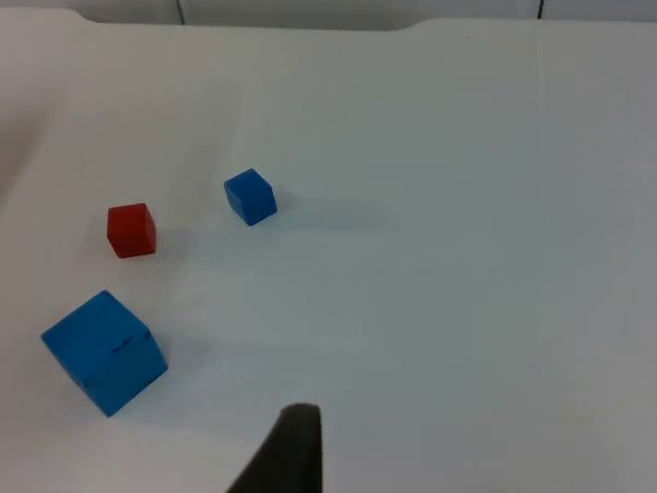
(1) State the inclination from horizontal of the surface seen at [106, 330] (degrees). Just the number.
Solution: 0
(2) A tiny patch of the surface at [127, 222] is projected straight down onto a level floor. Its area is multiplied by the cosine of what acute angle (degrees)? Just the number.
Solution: 5
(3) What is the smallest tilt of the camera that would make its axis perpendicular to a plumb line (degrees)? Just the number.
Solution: 47
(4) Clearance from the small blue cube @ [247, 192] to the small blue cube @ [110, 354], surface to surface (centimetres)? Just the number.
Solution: 12.7
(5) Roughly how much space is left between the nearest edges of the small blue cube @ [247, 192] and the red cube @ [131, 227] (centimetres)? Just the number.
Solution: 6.0
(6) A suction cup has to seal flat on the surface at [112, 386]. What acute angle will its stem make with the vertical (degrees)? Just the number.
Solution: 90
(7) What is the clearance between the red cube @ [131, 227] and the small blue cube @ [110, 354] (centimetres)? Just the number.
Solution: 7.7
